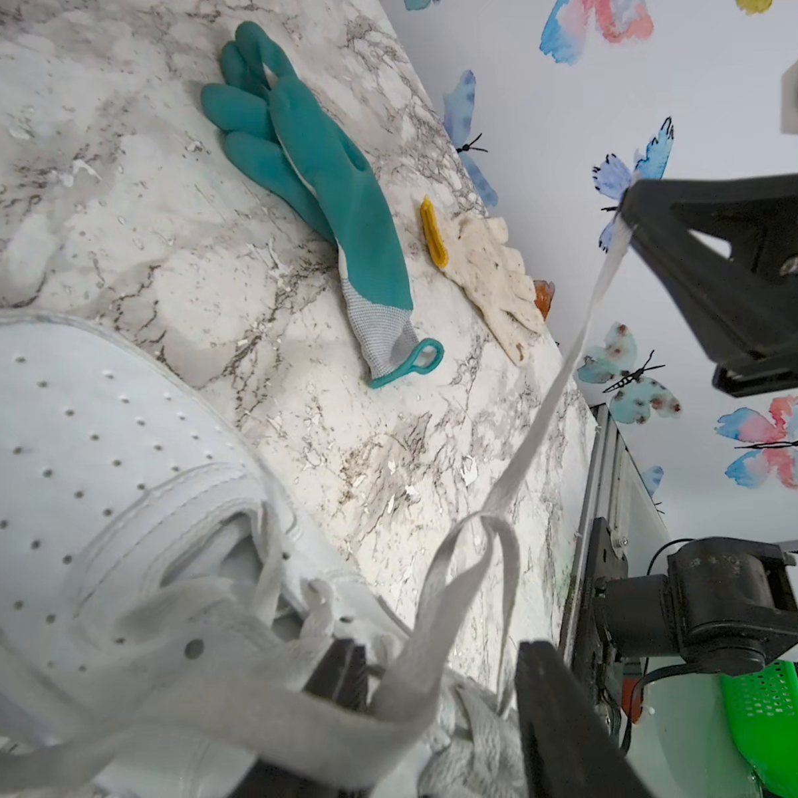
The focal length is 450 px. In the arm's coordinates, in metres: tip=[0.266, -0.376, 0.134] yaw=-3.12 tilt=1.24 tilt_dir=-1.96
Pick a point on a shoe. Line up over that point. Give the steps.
Shoe: at (23, 484)
Spot straight below the gripper: (187, 686)
Error right in the picture: about -0.072 m
Error up in the picture: about 0.032 m
Picture right, in the arm's axes = (cos(yaw), sin(yaw)) = (cos(-3.12), sin(-3.12)) = (-1.000, -0.022)
Picture up, in the arm's axes = (-sin(yaw), cos(yaw)) = (0.022, -1.000)
Move = error right * picture right + error up * picture up = -0.072 * (-1.000, -0.022) + 0.032 * (0.022, -1.000) = (0.073, -0.030) m
Goal = tip + move = (0.266, -0.376) + (0.073, -0.030) = (0.339, -0.406) m
Length of the move = sqrt(0.073^2 + (-0.030)^2) = 0.079 m
Lined up before moving (within 0.02 m)? 0.079 >= 0.02, so no
